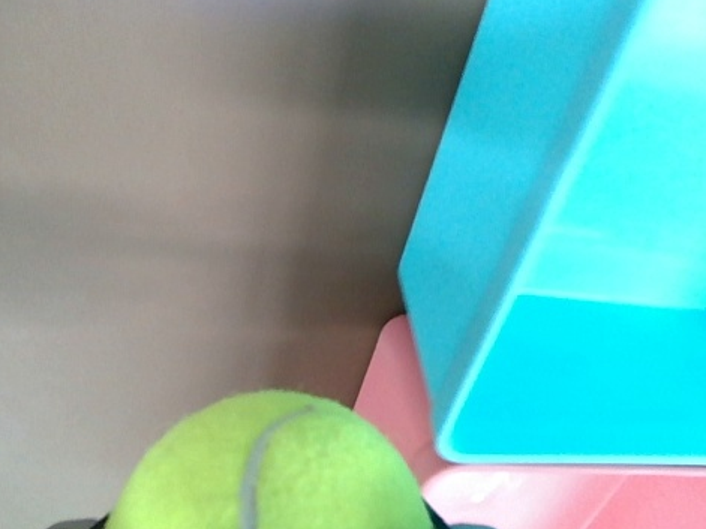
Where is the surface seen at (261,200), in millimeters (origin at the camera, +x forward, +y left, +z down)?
(243, 39, -27)

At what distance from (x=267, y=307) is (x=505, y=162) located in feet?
0.460

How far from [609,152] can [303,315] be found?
0.520 ft

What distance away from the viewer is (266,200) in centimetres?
24.4

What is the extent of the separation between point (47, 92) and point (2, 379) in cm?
14.8

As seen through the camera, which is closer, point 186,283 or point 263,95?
point 263,95

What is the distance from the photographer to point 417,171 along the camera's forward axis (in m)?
0.250

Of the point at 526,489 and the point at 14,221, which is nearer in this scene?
the point at 14,221

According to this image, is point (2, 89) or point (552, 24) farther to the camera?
point (2, 89)

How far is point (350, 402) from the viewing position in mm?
323

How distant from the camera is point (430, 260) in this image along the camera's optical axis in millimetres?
230

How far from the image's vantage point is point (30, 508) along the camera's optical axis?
326mm

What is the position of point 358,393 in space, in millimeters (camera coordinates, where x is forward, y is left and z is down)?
(320, -3, 71)

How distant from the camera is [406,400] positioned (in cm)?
24.9

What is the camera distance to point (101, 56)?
0.200 m

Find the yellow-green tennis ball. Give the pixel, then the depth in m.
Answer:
(267, 510), 0.098 m

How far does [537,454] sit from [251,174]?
154 mm

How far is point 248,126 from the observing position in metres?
0.225
